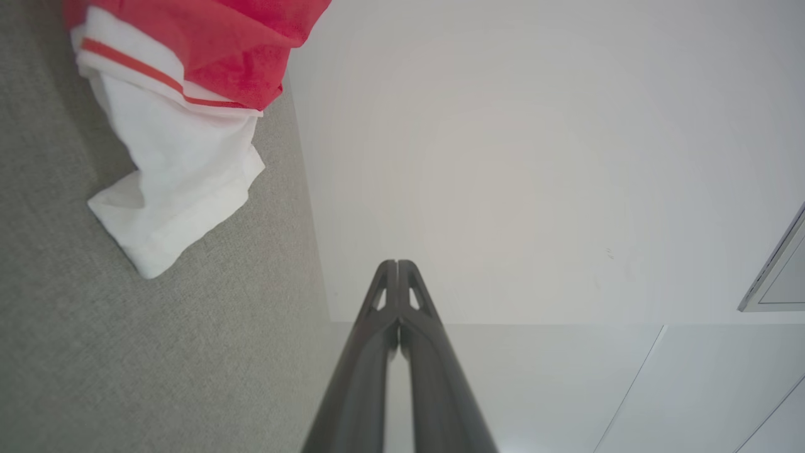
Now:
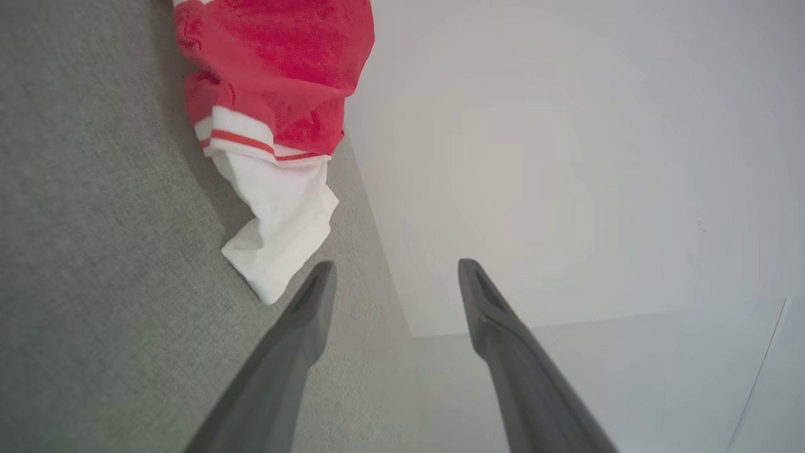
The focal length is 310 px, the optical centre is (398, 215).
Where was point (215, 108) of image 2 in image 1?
[92, 9]
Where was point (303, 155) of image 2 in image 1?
[225, 103]
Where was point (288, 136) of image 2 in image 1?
[208, 76]
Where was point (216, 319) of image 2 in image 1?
[67, 290]
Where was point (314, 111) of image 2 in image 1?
[247, 53]
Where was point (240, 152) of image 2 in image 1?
[125, 78]
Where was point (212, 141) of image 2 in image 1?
[82, 53]
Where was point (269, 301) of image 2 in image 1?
[150, 274]
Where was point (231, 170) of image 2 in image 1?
[107, 99]
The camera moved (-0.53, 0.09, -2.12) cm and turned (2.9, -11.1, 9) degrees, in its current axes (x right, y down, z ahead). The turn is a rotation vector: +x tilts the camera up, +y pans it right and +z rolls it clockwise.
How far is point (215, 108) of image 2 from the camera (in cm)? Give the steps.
Same point in image 1: (92, 9)
Lens distortion: too large to triangulate
Estimated depth ~ 13.2 cm
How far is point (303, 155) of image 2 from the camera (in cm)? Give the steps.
Same point in image 1: (225, 103)
Lens distortion: small
Without the rotation = (225, 103) rotated by (-2.9, 11.1, -9) degrees = (286, 150)
Parallax in x = 286 - 303 = -17 px
Pixels from centre = 286 - 398 = -112 px
Depth = (focal length * move right - pixels from centre * move ahead) / parallax = (310 * (-0.53) - (-112) * (-2.12)) / (-17) = (-164.3 - 237.44) / (-17) = -401.74 / (-17) = 23.6 cm
